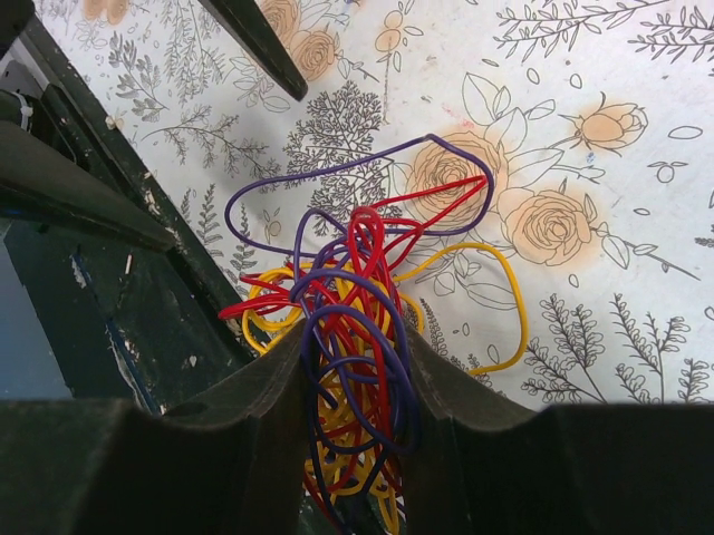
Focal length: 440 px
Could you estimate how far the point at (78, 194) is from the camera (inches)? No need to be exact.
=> 5
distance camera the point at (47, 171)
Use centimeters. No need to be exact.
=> 13
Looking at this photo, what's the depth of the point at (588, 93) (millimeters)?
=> 153
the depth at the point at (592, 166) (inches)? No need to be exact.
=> 6
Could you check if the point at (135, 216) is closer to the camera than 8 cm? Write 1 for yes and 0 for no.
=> 0
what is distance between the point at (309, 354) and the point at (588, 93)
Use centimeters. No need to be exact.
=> 13
